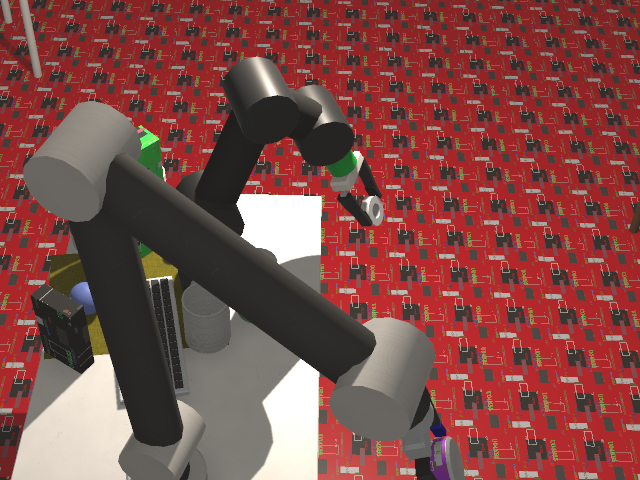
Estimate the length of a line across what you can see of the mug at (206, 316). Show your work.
Actual span ≈ 9.0 cm
Edge pixels: (183, 318), (229, 315)
Apparent span = sqrt((229 - 183)^2 + (318 - 315)^2) = 46 px
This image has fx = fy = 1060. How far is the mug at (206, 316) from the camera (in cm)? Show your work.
Depth = focal length * actual span / apparent span = 1060 * 9.0 / 46 = 207.4 cm
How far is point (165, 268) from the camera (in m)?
2.23
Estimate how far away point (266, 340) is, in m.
2.10
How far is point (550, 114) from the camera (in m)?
3.78
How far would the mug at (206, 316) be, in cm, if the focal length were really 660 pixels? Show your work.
Depth = focal length * actual span / apparent span = 660 * 9.0 / 46 = 129.1 cm
